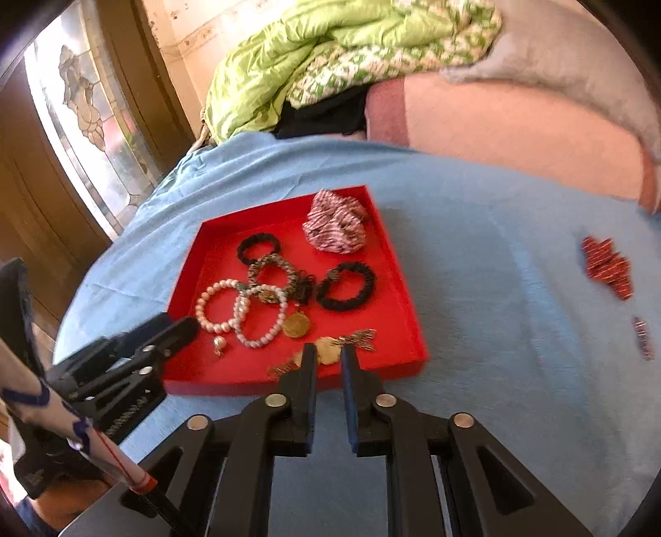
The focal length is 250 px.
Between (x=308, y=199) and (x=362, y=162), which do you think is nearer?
(x=308, y=199)

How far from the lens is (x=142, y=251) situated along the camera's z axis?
37.7cm

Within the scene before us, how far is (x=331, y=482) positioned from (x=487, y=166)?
53.2cm

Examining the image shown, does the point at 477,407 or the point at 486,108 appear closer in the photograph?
the point at 477,407

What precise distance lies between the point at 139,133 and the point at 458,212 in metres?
1.14

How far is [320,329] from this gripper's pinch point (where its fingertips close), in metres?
0.10

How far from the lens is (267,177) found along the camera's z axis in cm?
44.0

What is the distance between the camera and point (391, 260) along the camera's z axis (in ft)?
0.75

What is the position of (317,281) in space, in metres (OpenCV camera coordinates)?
(-0.008, -0.004, 0.261)

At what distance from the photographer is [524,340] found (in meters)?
0.17

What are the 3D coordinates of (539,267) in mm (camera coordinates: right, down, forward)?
(242, -20, 211)

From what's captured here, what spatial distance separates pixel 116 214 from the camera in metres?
0.71

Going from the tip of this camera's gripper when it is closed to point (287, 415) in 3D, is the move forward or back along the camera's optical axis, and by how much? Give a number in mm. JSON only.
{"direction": "back", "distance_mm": 55}

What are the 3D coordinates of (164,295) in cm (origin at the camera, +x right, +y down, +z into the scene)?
(-22.1, 1.5, 29.6)

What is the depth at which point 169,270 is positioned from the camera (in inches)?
12.97

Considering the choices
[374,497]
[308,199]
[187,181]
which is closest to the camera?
[374,497]

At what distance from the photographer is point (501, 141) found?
1.166ft

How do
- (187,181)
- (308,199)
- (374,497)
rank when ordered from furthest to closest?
(187,181) → (308,199) → (374,497)

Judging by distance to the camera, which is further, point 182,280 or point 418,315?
point 182,280

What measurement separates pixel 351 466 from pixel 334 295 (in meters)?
0.16

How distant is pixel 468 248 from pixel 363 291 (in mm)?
137

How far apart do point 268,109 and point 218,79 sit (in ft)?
0.73

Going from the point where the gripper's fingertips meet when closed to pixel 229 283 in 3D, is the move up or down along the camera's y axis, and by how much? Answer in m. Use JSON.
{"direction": "up", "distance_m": 0.038}

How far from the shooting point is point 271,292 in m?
0.25

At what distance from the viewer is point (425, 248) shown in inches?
10.54

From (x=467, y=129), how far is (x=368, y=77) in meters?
0.23

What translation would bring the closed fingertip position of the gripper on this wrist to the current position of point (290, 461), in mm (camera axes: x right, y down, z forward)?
(-28, 95, 25)
